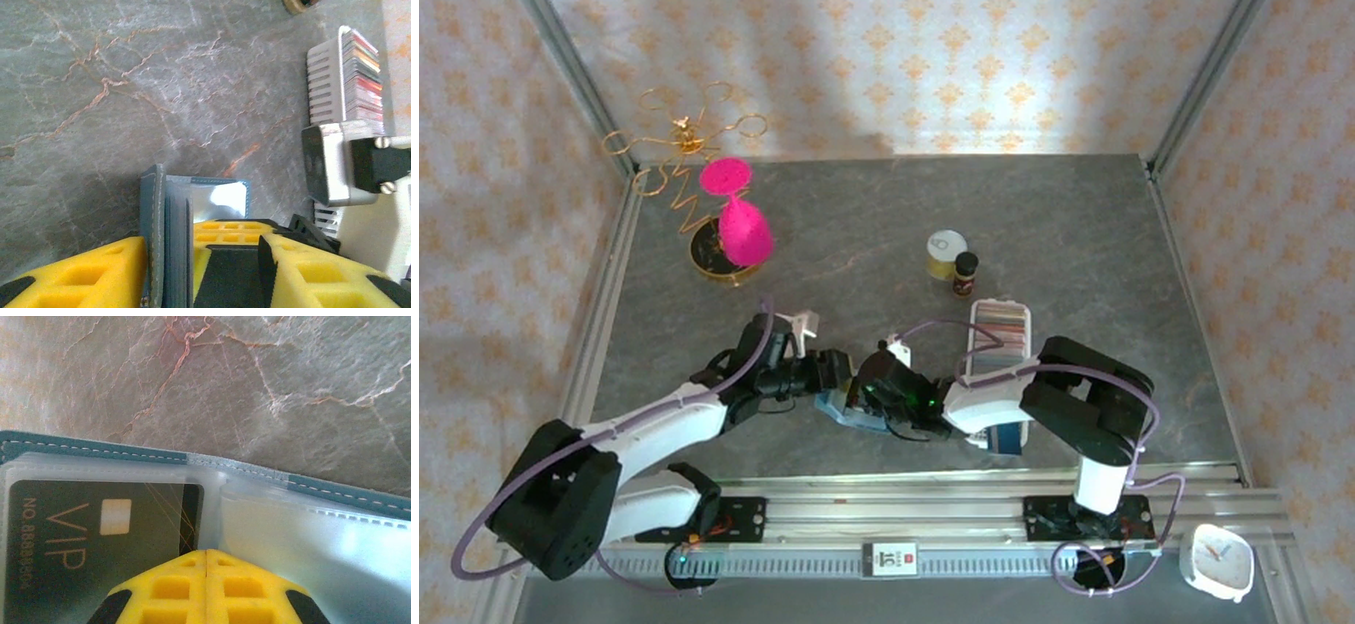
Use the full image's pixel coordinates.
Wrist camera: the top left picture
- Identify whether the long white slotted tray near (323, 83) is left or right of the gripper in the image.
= right
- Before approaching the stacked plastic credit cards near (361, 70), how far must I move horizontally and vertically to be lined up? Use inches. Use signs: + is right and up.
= [6.3, 1.5]
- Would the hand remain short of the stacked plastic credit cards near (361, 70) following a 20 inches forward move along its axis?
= No
